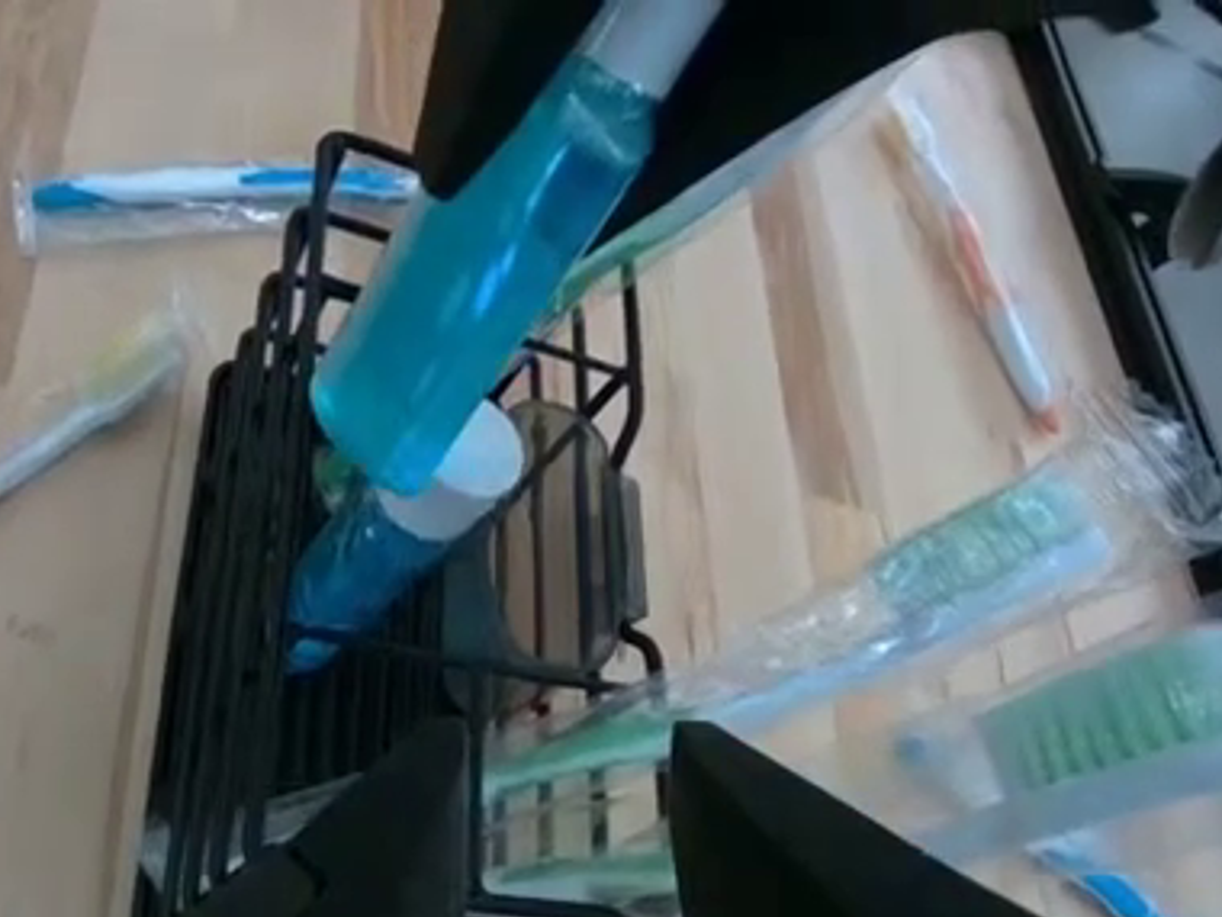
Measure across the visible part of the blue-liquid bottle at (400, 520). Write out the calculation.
True span: about 2.0 cm
Edge pixels: (370, 489), (438, 561)
Apparent span = sqrt((438 - 370)^2 + (561 - 489)^2) = 99 px
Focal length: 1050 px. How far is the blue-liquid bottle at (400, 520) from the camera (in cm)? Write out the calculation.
Distance = focal length * true span / apparent span = 1050 * 2.0 / 99 = 21.2 cm
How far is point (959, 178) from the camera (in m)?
0.528
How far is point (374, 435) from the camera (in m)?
0.171
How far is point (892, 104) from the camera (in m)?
0.528
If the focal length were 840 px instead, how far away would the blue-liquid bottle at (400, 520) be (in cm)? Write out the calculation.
Distance = focal length * true span / apparent span = 840 * 2.0 / 99 = 17.0 cm
